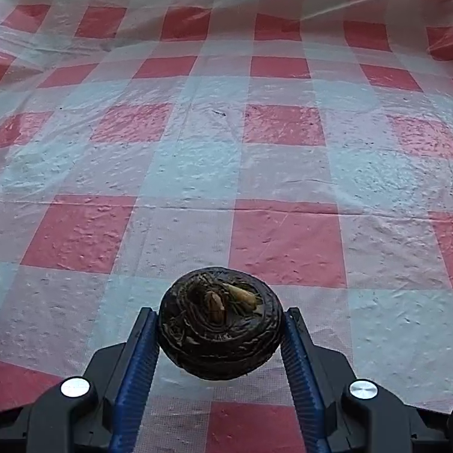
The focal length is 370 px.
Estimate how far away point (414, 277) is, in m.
0.165
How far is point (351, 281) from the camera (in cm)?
16.7
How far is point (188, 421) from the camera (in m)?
0.127
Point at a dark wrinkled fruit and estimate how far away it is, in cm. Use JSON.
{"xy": [219, 318], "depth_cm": 10.8}
